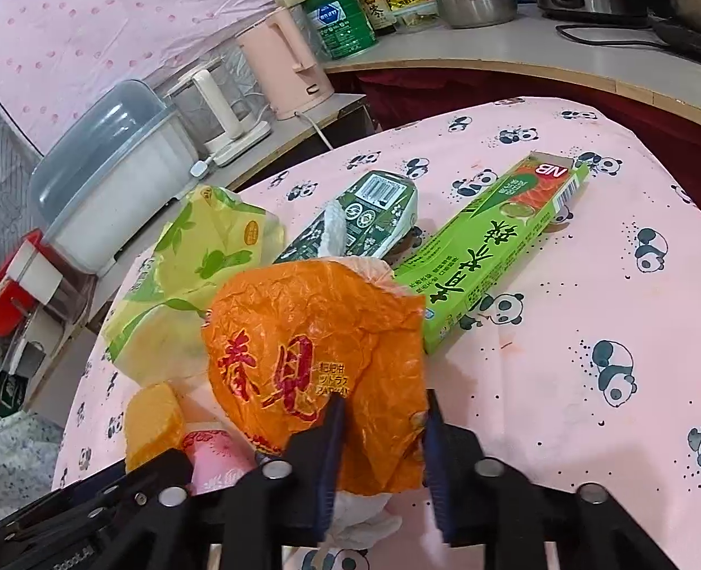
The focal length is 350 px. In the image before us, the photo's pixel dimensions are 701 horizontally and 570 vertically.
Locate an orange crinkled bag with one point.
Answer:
(319, 355)

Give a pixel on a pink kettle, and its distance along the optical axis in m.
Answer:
(282, 68), 0.624 m

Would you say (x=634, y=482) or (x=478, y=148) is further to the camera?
(x=478, y=148)

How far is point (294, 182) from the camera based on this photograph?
1.252 feet

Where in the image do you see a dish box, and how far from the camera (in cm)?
[110,176], 54.9 cm

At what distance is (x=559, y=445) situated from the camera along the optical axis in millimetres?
113

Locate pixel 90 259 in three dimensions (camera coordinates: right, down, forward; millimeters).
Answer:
(-569, -70, 607)

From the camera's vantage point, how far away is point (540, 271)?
0.172 meters

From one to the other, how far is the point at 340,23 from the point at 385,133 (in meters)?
0.516

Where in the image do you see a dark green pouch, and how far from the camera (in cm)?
(364,219), 19.9 cm

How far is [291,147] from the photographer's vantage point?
599 mm

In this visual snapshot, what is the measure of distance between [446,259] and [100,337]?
0.488 meters

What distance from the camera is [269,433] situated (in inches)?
5.26

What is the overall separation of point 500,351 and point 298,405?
97mm

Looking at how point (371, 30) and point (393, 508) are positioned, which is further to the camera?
point (371, 30)

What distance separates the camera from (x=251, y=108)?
2.429ft

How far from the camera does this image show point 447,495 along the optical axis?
6.6cm

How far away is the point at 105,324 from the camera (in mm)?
431

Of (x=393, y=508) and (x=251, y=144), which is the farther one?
(x=251, y=144)

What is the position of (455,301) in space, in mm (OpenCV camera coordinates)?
(49, 7, 158)

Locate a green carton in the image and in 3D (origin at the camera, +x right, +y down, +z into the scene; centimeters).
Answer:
(493, 253), at (7.1, -1.7, 16.5)

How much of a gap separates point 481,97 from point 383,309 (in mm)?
476
